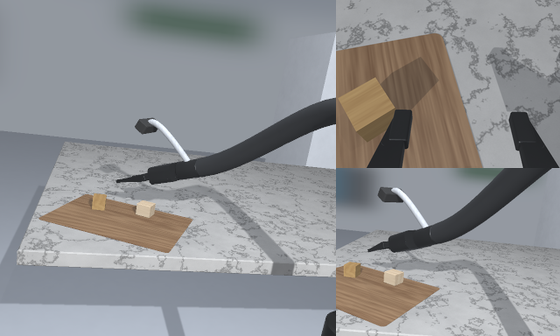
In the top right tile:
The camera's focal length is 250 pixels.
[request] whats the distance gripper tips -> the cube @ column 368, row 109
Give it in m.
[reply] I estimate 0.073 m.
